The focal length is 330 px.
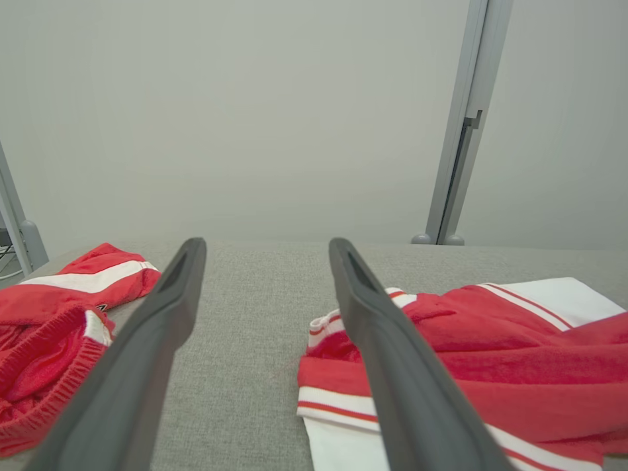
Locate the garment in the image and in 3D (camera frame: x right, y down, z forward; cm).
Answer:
(515, 367), at (12.0, 7.9, 20.6)

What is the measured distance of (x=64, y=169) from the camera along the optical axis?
671 mm

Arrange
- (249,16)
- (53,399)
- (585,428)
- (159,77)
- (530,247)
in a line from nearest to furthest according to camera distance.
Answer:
1. (53,399)
2. (585,428)
3. (249,16)
4. (159,77)
5. (530,247)

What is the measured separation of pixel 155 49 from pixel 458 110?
1.911ft

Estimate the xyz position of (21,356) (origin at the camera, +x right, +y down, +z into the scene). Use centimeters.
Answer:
(-19.3, 8.1, 19.1)

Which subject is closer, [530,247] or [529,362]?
[529,362]

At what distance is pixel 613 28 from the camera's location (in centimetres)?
55.7

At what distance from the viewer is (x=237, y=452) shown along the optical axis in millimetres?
188

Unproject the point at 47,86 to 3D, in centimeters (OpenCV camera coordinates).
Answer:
(-55.0, -30.9, 59.1)

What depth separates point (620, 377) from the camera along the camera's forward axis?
199 mm

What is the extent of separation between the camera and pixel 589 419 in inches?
7.36

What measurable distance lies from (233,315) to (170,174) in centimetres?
50.2

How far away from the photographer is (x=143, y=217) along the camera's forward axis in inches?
28.66

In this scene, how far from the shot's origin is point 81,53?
565 millimetres

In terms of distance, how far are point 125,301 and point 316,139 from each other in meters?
0.473

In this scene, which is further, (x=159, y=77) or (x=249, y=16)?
(x=159, y=77)

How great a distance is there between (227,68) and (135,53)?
182 millimetres

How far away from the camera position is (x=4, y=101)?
0.601 meters
